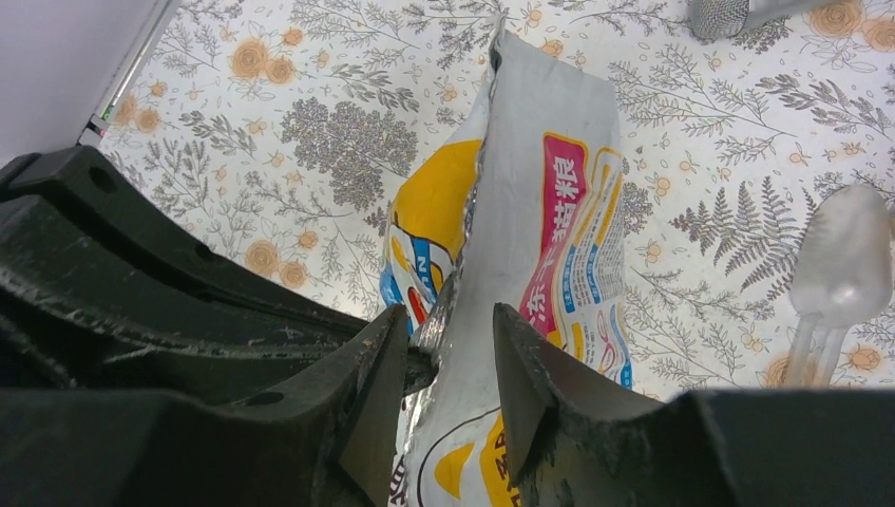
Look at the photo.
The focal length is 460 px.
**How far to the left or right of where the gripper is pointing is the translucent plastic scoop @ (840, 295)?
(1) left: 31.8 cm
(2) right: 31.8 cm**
2

